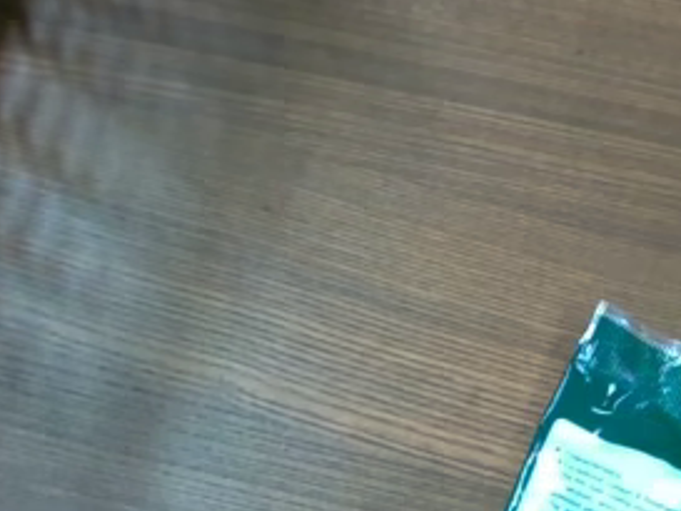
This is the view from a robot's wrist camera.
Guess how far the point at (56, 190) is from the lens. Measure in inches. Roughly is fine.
13 inches

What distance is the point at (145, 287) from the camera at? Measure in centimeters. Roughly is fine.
31 centimeters

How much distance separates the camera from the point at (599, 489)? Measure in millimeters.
261 millimeters

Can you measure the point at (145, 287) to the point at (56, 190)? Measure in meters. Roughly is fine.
0.05 meters

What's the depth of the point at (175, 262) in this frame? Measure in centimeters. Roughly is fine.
31 centimeters

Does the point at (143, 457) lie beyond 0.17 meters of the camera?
Yes

